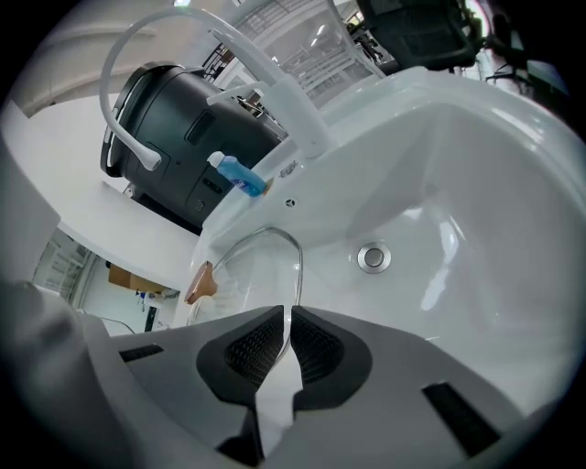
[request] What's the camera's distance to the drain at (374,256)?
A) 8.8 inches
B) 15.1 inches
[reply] A
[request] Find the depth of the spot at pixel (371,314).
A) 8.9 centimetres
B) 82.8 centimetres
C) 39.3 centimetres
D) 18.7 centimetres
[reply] D
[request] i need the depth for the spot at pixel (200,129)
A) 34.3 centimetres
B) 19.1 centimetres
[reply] A
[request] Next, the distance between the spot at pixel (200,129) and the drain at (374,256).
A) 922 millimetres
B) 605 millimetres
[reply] B
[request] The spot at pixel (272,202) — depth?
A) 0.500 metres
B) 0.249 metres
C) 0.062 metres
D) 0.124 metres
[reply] B
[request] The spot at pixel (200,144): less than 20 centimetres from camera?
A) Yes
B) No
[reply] B
